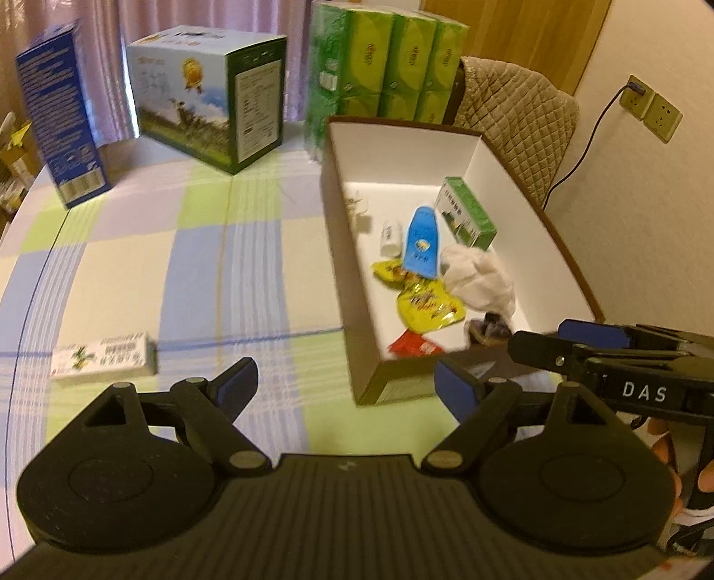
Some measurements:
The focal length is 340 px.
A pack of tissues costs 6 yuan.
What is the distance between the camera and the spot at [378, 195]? roughly 47.7 cm
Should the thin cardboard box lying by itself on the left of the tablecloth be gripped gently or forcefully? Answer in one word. Gently
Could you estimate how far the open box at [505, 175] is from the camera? roughly 41.1 cm
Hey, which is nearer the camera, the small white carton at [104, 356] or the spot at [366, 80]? the small white carton at [104, 356]
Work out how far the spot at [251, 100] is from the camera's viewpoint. roughly 38.7 cm
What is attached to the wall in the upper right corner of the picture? There are electrical sockets on the wall, with a black cable plugged in.
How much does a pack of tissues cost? 6 yuan
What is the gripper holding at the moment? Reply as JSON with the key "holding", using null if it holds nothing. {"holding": null}
